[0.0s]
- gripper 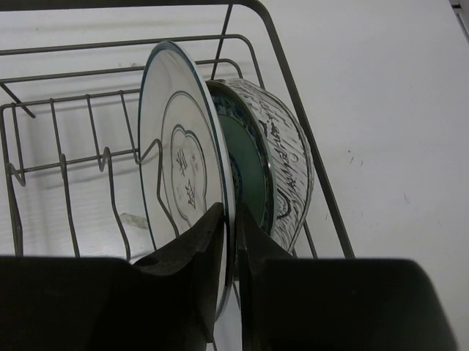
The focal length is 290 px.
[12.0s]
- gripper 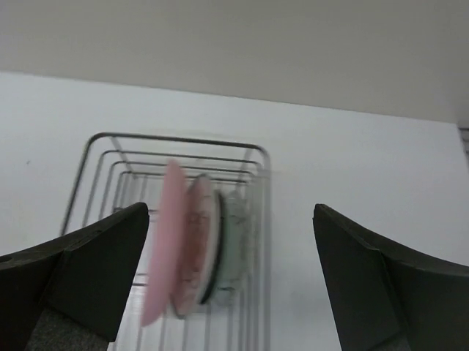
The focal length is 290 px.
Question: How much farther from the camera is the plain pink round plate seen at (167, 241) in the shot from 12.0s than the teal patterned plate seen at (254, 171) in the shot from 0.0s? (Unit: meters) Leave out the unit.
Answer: 0.113

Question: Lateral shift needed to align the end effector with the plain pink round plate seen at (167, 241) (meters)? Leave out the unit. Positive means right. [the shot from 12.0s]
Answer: -0.068

